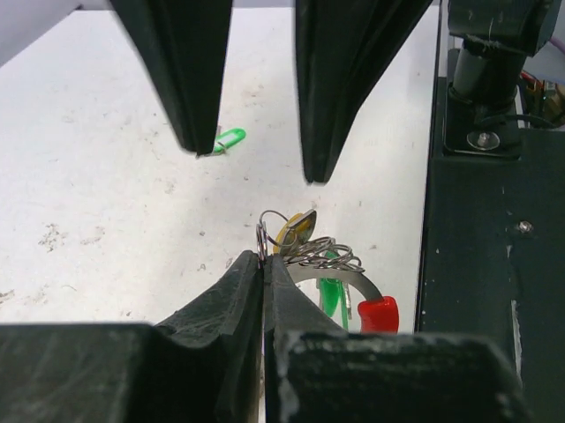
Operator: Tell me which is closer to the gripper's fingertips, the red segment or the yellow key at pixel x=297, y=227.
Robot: The yellow key
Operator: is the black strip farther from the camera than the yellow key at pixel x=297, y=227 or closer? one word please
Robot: Farther
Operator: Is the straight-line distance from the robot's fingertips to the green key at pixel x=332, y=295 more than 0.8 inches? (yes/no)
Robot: Yes
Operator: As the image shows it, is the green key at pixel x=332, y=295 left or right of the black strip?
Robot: Left
